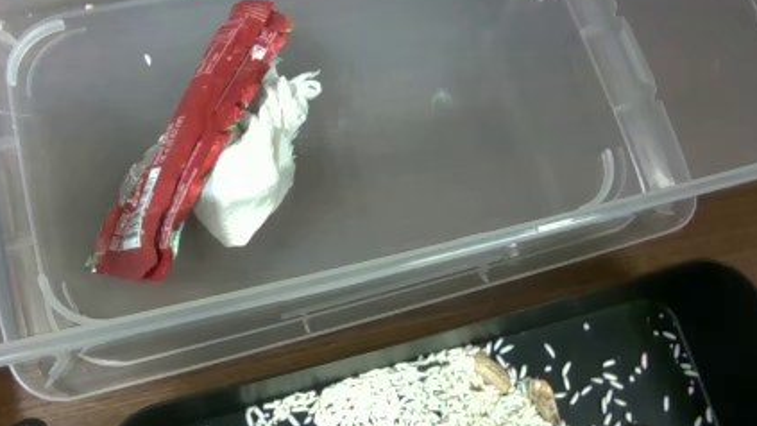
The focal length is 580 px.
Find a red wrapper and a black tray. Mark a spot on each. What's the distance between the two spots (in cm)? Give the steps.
Red wrapper: pixel (136, 244), depth ≈ 20.7 cm
Black tray: pixel (693, 308), depth ≈ 26.0 cm
Offset across the image ≈ 23.5 cm
Depth offset = 26.0 - 20.7 = 5.3 cm
Straight-line distance = sqrt(offset across the image^2 + depth offset^2) = sqrt(23.5^2 + 5.3^2) = 24.1 cm
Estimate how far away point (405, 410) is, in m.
0.242
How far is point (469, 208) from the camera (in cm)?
27.1
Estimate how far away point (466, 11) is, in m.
0.300
